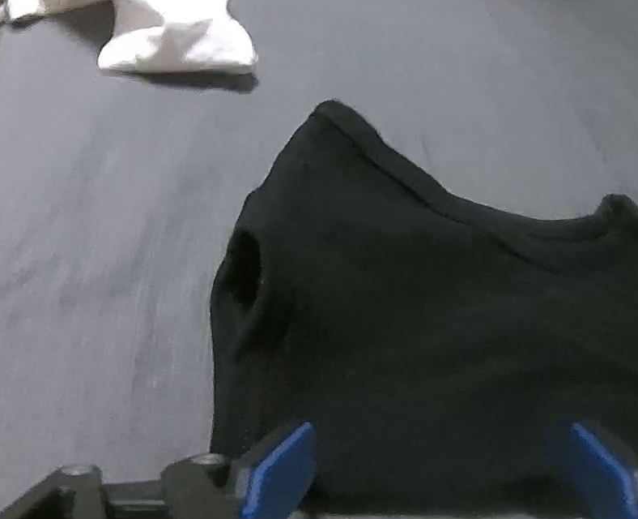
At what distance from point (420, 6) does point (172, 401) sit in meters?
0.465

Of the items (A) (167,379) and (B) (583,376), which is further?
(B) (583,376)

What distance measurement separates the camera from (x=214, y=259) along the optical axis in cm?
23.9

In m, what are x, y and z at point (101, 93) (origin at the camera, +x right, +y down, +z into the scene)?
(-0.117, -0.086, 0.295)

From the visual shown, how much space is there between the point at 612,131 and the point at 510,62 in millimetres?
108

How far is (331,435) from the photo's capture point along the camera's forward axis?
0.622 feet

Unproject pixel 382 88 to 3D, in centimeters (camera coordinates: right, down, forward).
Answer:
(3.9, -11.2, 38.4)

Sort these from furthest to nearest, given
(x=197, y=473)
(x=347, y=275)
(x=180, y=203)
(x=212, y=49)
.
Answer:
1. (x=212, y=49)
2. (x=180, y=203)
3. (x=347, y=275)
4. (x=197, y=473)

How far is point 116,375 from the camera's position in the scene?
0.627ft

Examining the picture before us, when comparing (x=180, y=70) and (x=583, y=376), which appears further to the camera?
(x=180, y=70)

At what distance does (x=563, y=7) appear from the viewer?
718mm

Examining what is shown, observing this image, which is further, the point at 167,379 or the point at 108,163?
the point at 108,163

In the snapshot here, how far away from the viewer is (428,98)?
39.3 centimetres

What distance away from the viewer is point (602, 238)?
30.4 centimetres

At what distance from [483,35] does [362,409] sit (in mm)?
440

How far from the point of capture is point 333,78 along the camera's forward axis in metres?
0.373

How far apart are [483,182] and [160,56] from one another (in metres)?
0.196

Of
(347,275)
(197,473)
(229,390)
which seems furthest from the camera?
(347,275)

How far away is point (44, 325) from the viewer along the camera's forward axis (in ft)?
0.641

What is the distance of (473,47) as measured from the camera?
1.608 ft

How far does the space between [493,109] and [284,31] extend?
0.526 ft

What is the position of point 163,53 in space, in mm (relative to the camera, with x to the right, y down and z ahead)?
(-87, -109, 305)

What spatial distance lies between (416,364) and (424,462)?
39mm
